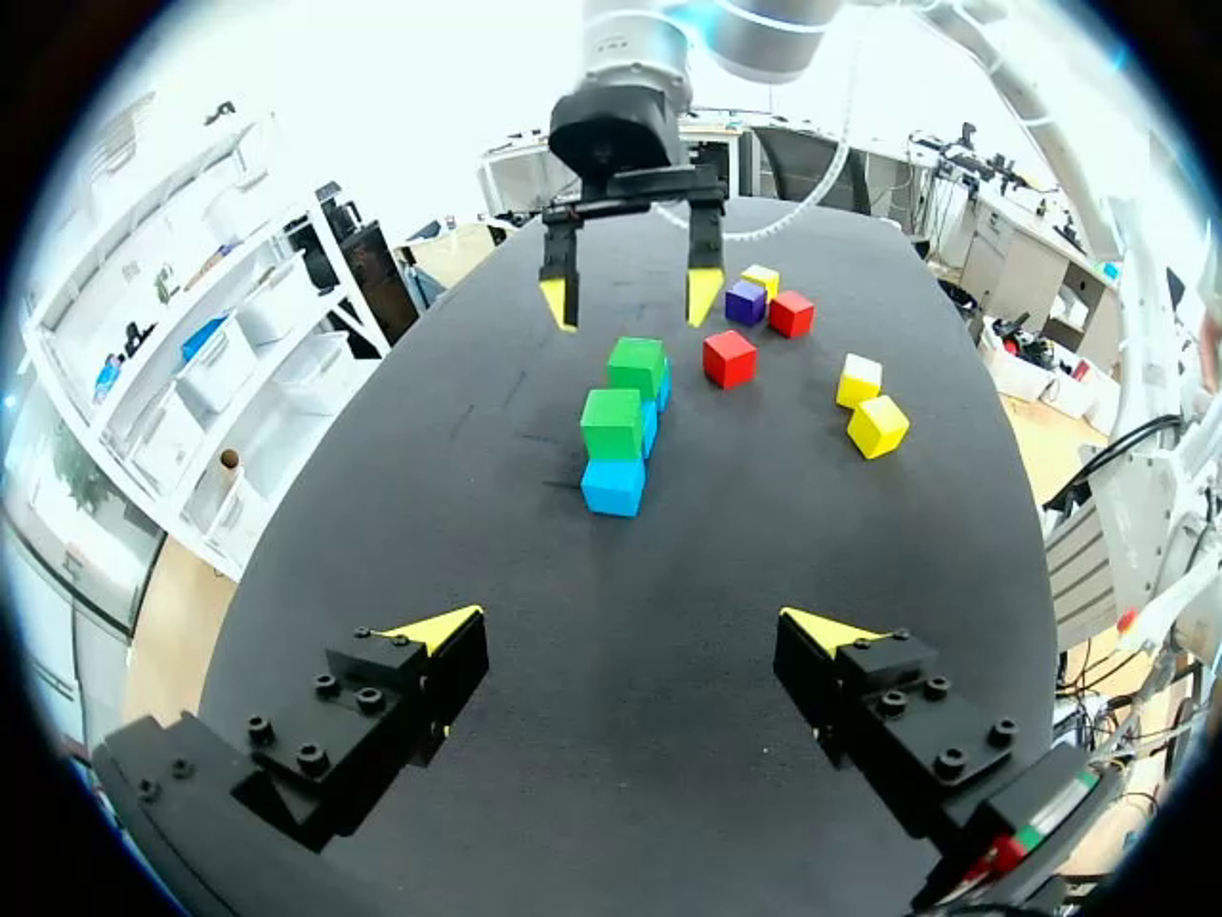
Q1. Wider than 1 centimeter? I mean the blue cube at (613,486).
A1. Yes.

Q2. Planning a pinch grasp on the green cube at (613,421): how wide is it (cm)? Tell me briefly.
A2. Something like 3.4 centimeters.

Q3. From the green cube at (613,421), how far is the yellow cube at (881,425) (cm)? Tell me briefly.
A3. Straight line: 17.7 centimeters.

